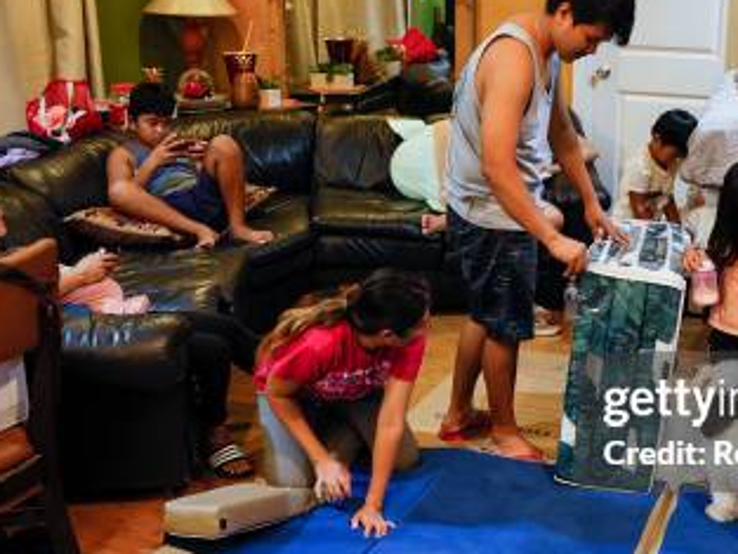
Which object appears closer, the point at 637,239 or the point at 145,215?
the point at 637,239

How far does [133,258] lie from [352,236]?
898 millimetres

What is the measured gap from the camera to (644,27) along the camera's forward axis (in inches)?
191

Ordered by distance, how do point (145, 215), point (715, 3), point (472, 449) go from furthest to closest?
point (715, 3), point (145, 215), point (472, 449)

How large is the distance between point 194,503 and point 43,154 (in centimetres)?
197

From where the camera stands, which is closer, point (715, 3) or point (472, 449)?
point (472, 449)

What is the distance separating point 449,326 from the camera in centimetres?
408

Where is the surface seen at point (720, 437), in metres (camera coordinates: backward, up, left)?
(-2.43, -0.38, -0.84)

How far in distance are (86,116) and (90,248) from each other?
0.70 m

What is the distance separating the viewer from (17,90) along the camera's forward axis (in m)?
4.71

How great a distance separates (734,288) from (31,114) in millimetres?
2915

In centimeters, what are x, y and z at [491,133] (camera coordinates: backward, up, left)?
(-251, 35, -30)

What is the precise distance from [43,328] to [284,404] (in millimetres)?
569

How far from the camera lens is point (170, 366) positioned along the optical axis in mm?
2683

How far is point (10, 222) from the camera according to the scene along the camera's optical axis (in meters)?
3.52

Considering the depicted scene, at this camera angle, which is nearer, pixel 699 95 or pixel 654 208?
pixel 654 208

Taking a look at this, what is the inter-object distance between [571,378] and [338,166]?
217 centimetres

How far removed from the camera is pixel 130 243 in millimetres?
3717

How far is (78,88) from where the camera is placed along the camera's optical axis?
14.3 ft

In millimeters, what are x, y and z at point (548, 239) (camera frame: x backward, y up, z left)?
(-2514, 92, -438)

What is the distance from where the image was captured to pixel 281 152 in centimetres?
467

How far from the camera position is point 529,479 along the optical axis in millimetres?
2639

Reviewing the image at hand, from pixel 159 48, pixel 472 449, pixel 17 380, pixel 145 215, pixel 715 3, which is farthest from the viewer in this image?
pixel 159 48
